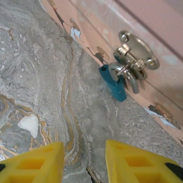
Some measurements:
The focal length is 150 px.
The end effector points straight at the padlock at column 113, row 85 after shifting 0.8 in right and 1.1 in up.
